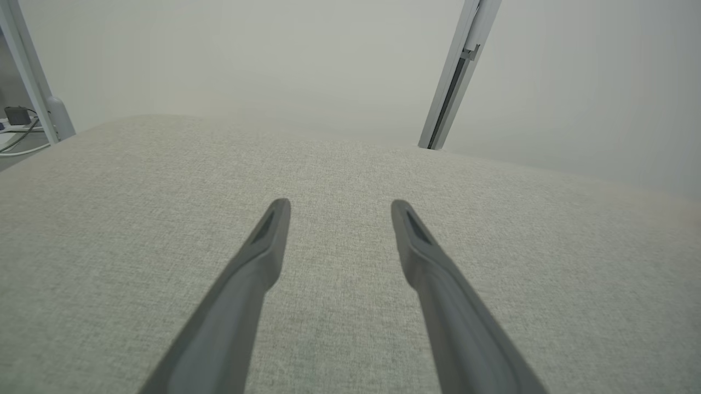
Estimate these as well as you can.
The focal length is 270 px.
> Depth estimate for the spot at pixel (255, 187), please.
The spot at pixel (255, 187) sits about 0.257 meters away.
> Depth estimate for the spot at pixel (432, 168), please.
The spot at pixel (432, 168) sits about 0.349 meters away.
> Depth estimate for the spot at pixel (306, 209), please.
The spot at pixel (306, 209) sits about 0.240 meters away.
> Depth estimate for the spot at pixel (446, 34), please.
The spot at pixel (446, 34) sits about 0.567 meters away.
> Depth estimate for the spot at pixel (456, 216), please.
The spot at pixel (456, 216) sits about 0.261 meters away.
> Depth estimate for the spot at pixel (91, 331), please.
The spot at pixel (91, 331) sits about 0.141 meters away.
